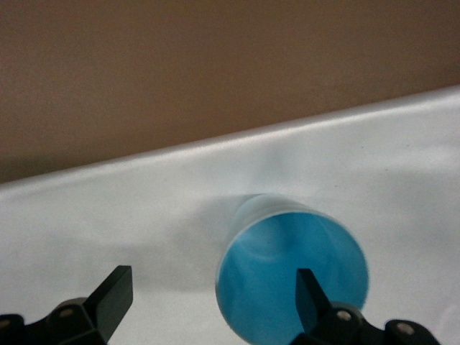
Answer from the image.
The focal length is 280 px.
Question for the scene: gripper goes 9cm ahead in its facing direction — is the blue cup still beyond it? Answer: nope
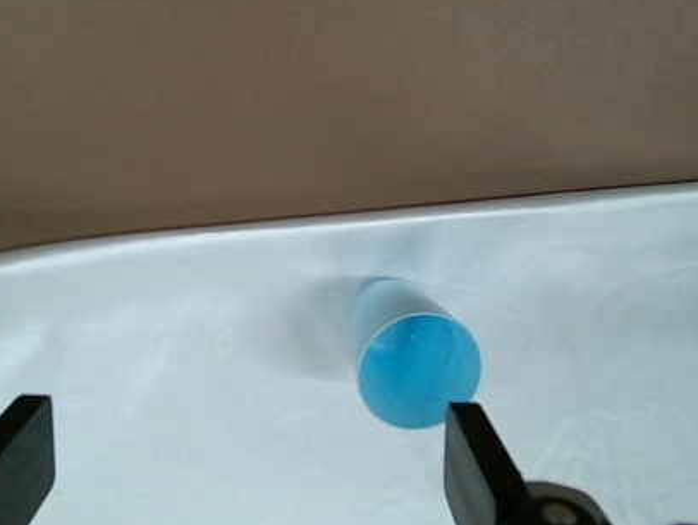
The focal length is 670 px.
Question for the scene: gripper goes 20cm ahead in its facing direction — is the blue cup still beyond it? Answer: yep
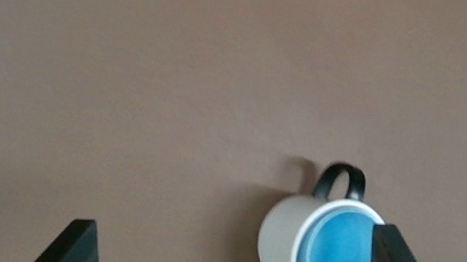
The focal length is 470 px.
Question for the scene: gripper goes 36cm ahead in its facing direction — is the mug still beyond it? Answer: nope
